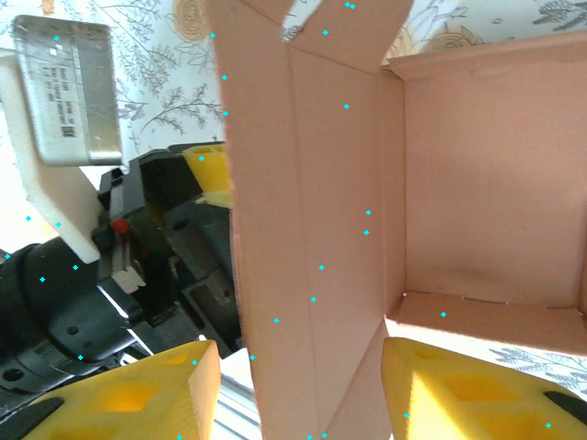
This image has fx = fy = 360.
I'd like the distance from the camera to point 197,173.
182 mm
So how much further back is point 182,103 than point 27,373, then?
162 mm
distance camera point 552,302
214 mm
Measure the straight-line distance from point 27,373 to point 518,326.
245 mm
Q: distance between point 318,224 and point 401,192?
124 mm
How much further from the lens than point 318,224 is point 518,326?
91 mm
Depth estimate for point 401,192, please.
226 mm
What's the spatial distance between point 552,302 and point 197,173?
220 mm
